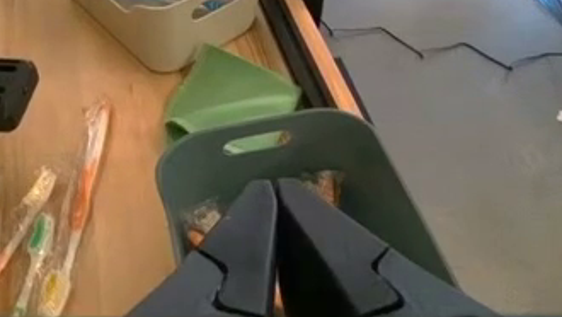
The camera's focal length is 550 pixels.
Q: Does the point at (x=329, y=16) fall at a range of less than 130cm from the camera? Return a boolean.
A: false
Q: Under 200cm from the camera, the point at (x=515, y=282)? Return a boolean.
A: true
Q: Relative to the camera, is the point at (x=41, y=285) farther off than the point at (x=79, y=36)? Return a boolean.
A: false
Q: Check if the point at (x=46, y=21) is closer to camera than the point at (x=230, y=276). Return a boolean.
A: false
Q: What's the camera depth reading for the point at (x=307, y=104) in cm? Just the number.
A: 46.4
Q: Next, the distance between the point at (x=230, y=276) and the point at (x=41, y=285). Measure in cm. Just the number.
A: 33.6
